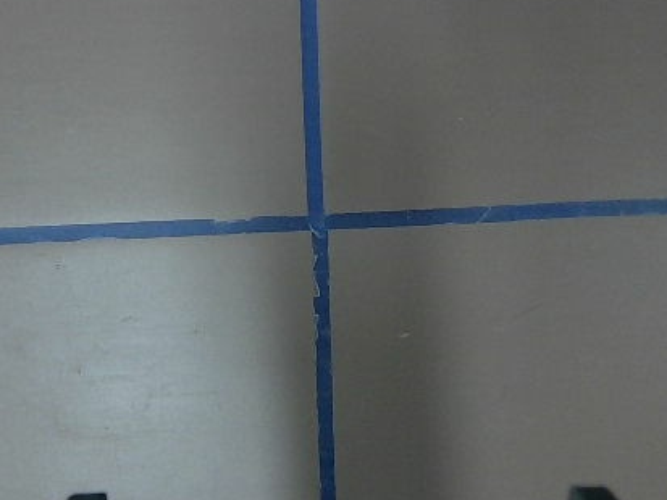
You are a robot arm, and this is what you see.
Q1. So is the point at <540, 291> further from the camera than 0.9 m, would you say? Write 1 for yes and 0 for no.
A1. 0

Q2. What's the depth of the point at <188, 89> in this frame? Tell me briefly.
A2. Somewhere near 0.440 m.

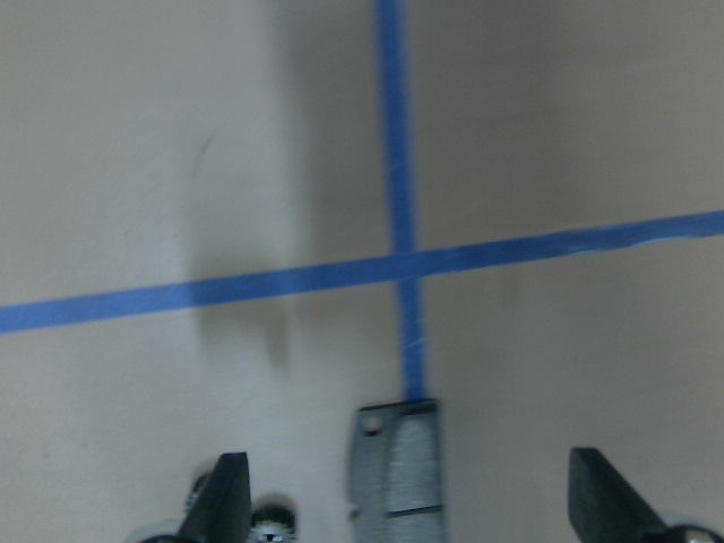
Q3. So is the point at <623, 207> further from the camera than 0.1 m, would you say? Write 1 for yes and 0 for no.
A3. 1

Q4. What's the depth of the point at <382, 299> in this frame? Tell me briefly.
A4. Somewhere near 0.209 m.

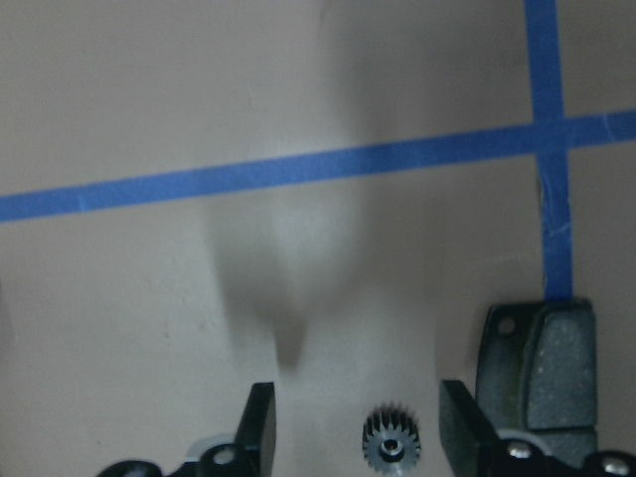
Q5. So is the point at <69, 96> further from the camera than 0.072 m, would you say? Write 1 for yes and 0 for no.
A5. 1

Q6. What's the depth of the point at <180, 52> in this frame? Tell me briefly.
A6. Somewhere near 0.163 m.

